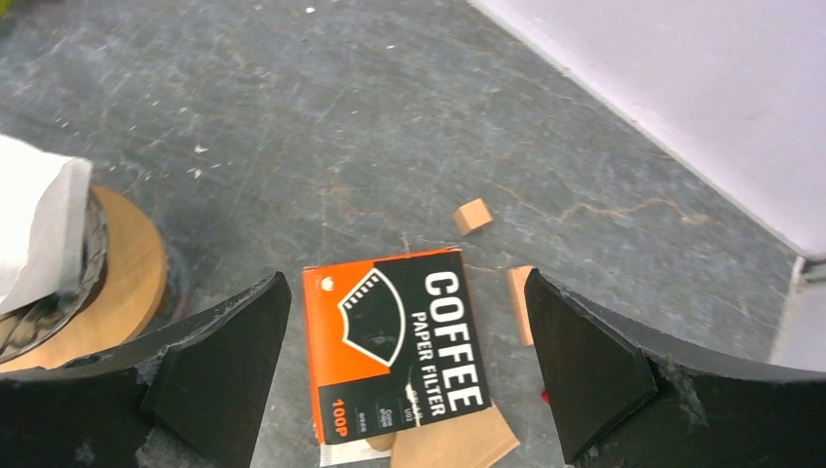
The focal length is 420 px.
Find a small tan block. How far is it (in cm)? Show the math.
Pixel: (471, 216)
Edge pixels: (456, 224), (486, 208)
Size in pixels = √((486 − 456)² + (224 − 208)²) = 34 px
Physical size ≈ 3.3 cm
Distance = focal length × physical size / size in pixels = 420 × 3.3 / 34 = 40.8 cm
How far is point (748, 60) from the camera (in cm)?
40.8
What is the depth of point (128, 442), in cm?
6.5
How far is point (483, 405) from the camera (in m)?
0.329
